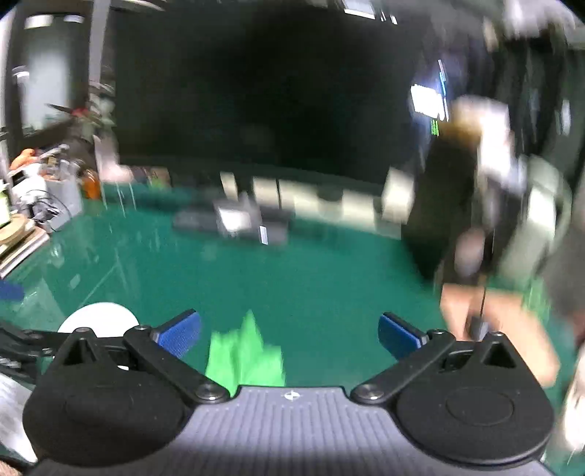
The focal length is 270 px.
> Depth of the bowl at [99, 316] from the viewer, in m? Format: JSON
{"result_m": 0.228}
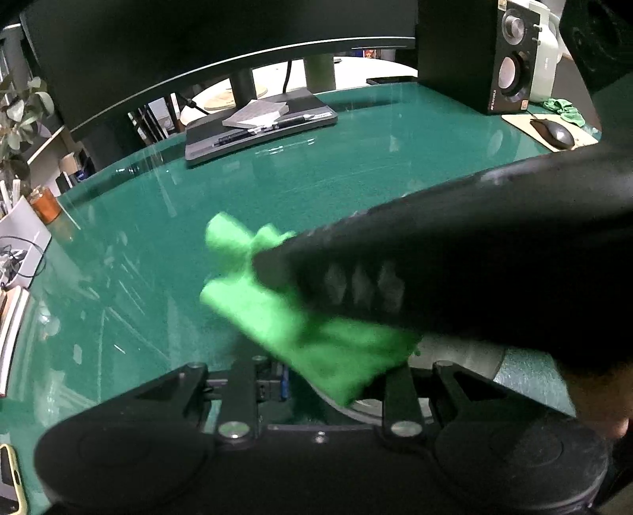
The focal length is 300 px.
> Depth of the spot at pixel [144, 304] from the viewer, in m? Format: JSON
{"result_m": 0.214}
